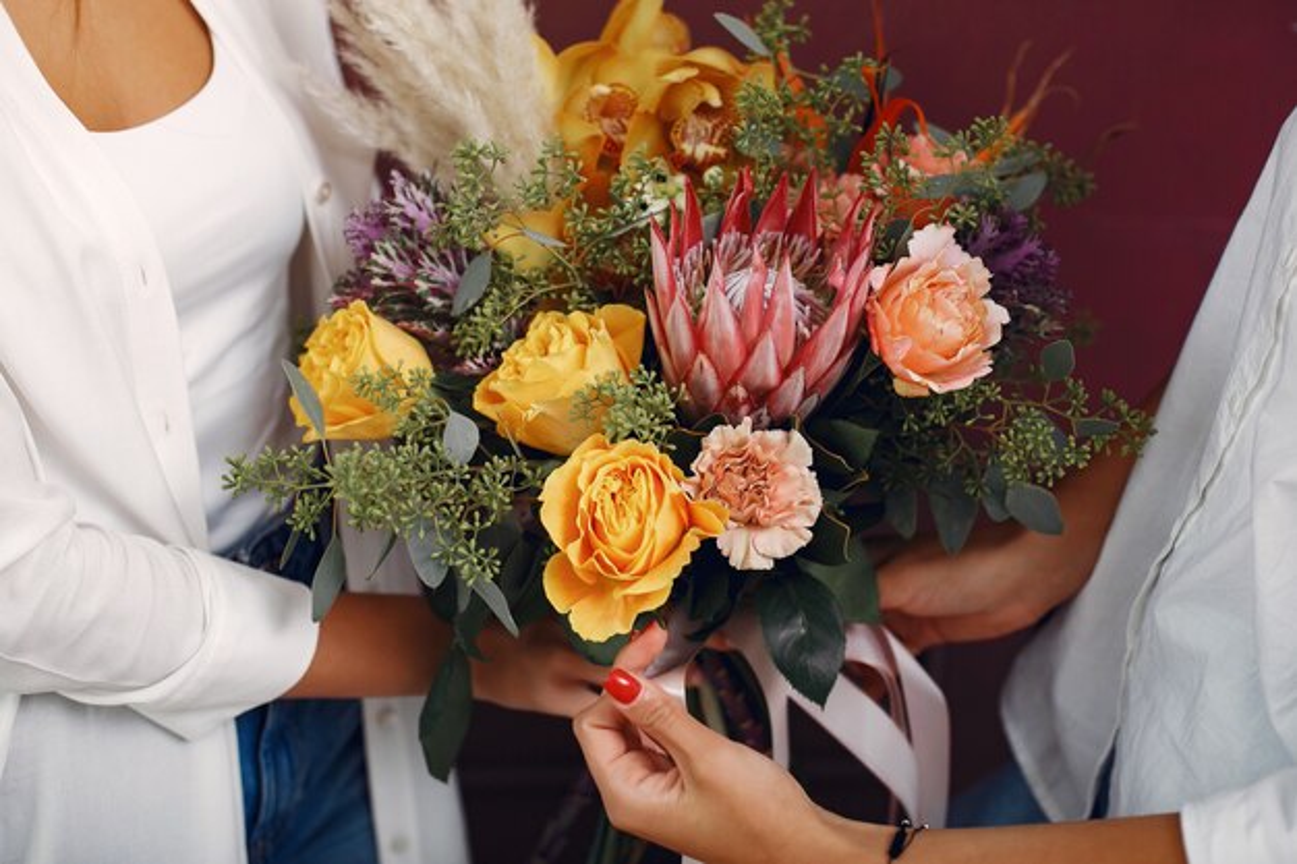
What depth does the camera see the cream carnation @ (759,492) at, in inches? 38.9 inches, roughly.
What's the depth to the pink protea flower @ (759,305), in inches? 38.7 inches, roughly.
How far is the yellow rose @ (620,533) from me, looking through this camera, in inches? Depth: 38.4 inches.
From the camera's point of view, which is nearer: pixel (763,458) or pixel (191,315)? It's pixel (763,458).
100 inches: is pixel (450,50) farther than that from the camera? No.
Taking depth into account, what's the distance between the pink protea flower @ (759,305) and the yellow rose @ (620,533), in inches? 4.9 inches
What depth does the camera see pixel (1260,452) at, in inches? Maybe 40.1 inches.
The cream carnation @ (759,492) and pixel (1260,452): distance, in inches? Estimated: 9.7 inches.
